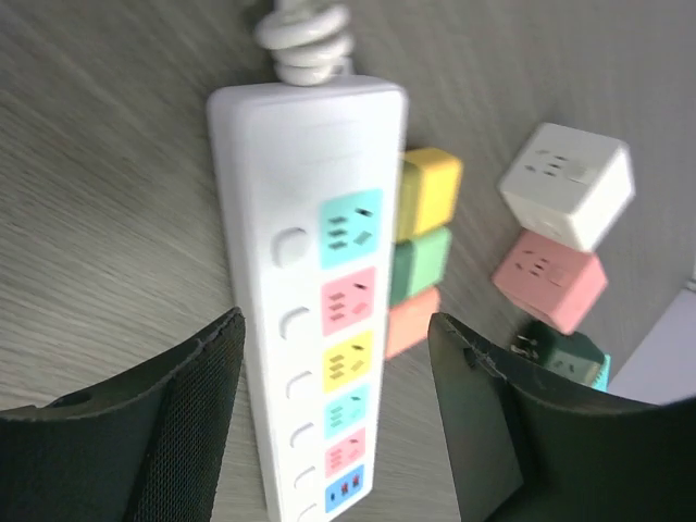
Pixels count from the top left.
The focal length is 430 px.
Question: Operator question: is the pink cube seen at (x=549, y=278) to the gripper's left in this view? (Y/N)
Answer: N.

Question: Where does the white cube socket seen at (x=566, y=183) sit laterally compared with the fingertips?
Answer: Right: 14.4cm.

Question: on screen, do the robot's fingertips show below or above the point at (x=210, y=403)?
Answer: Above.

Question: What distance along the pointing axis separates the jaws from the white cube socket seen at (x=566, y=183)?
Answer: 13.1cm.

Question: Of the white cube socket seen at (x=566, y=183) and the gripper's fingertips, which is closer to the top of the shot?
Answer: The white cube socket seen at (x=566, y=183).

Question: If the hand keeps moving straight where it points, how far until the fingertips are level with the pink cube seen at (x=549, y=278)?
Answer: 11.6cm.

